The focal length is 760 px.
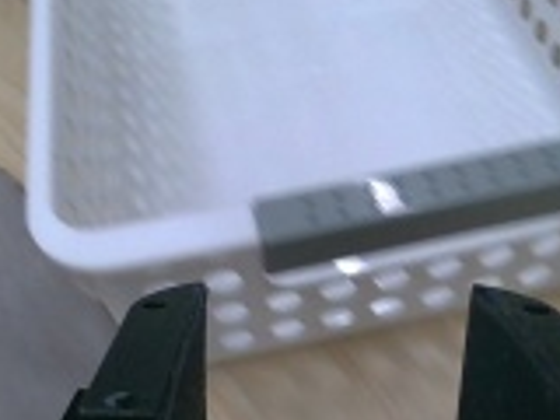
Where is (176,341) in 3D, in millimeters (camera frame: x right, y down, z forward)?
(-12, 15, 85)

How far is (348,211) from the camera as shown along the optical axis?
0.548 ft

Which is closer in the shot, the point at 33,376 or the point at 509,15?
the point at 33,376

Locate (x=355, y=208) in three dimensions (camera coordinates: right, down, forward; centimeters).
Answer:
(1.6, 0.0, 16.7)

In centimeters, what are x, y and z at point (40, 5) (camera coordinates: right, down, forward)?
(-6.4, -5.4, 20.8)

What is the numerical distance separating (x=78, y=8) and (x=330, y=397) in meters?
0.151

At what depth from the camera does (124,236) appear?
164 millimetres

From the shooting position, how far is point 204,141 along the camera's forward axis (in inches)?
10.89

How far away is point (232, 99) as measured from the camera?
11.42 inches

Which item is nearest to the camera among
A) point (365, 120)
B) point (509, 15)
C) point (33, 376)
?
point (33, 376)

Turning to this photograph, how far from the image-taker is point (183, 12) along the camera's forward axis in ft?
1.074

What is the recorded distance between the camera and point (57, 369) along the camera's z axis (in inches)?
7.86

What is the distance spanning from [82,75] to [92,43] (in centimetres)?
3.6

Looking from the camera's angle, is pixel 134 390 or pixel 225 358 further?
pixel 225 358

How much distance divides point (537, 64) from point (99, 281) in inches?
7.59

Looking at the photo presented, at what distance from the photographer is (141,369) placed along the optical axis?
0.078 metres

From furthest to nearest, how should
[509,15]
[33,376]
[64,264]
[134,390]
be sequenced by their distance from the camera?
[509,15]
[33,376]
[64,264]
[134,390]

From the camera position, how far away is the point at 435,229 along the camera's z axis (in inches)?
6.80

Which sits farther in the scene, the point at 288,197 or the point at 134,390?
the point at 288,197

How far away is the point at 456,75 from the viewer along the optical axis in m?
0.290

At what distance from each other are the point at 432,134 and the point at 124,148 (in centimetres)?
10.8

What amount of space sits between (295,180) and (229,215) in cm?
9.6

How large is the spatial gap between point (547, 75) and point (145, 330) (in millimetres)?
233
